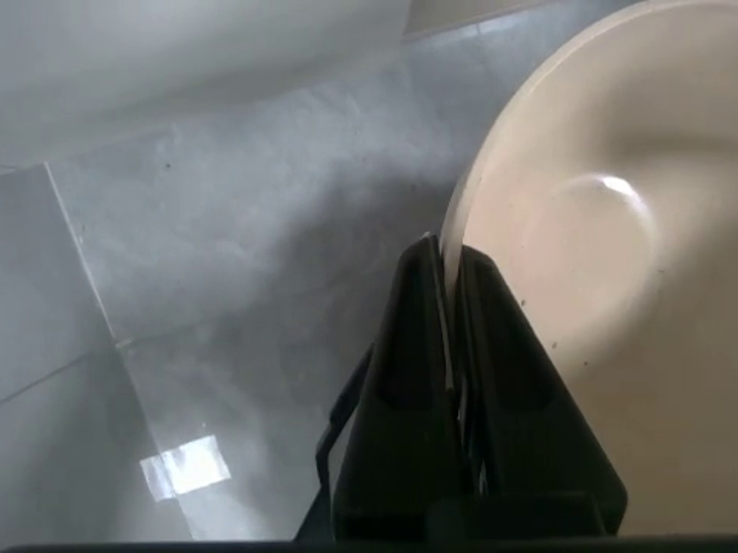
does pixel column 152, row 346 sit further than 300 millimetres away from the lens
Return a boolean. -> True
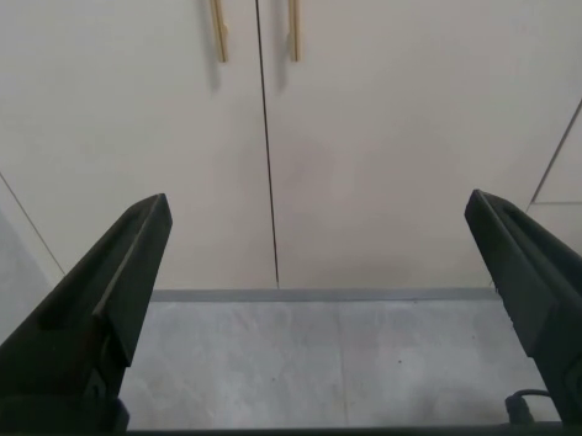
does pixel column 132, row 42 sit further than 1000 millimetres away from the lens
Return a boolean. -> False
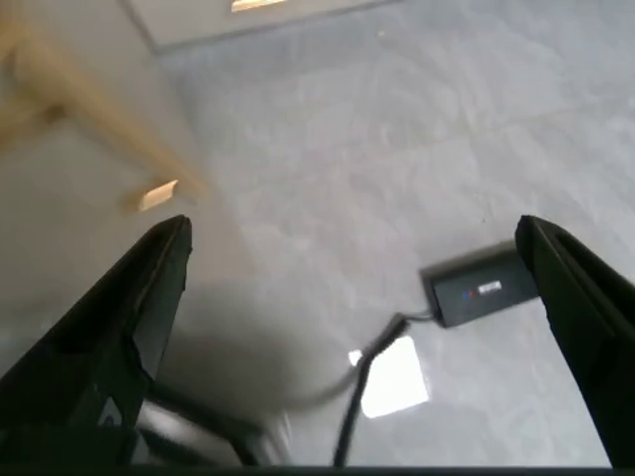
does pixel column 304, row 425 sit further than 400 millimetres away from the lens
Return a boolean. -> True
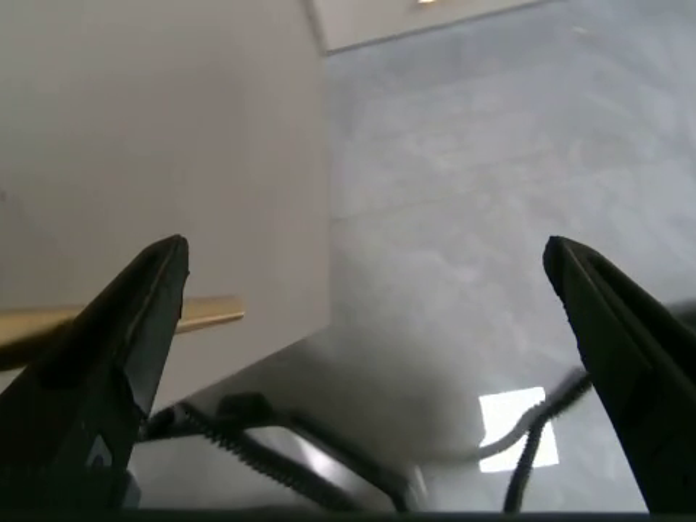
does pixel column 479, row 489 sit further than 300 millimetres away from the lens
Return a boolean. -> True
